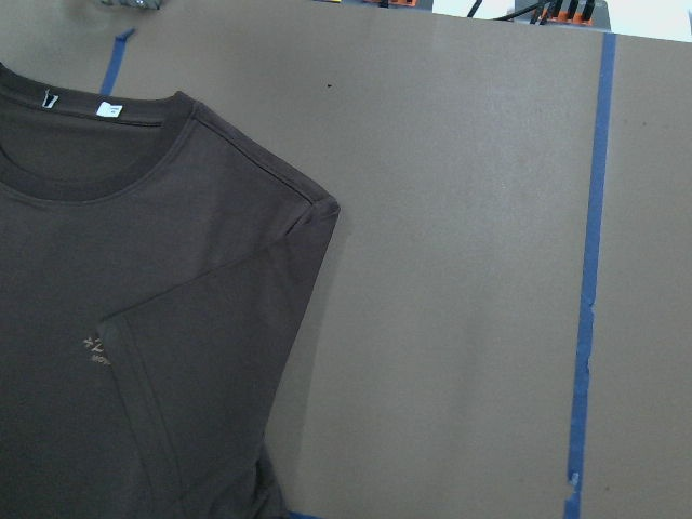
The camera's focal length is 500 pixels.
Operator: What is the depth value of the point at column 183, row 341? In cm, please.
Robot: 36.4 cm
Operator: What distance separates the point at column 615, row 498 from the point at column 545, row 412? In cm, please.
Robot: 6.7 cm
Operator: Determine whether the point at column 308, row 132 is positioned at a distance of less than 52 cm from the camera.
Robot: yes
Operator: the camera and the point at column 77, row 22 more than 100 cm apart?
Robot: no
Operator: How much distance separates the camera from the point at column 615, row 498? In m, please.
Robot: 0.322 m
